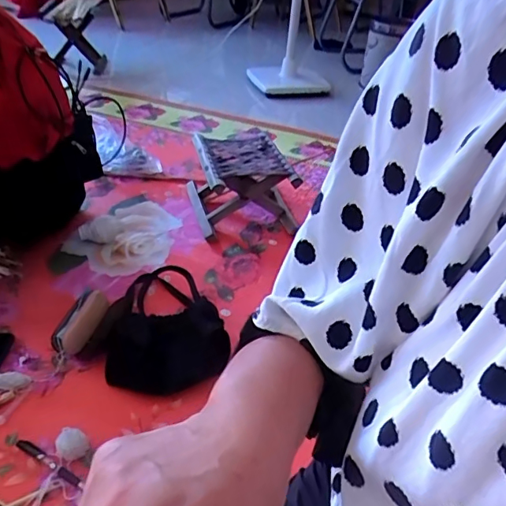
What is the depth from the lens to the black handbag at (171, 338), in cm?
95.1
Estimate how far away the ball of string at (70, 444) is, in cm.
74.2
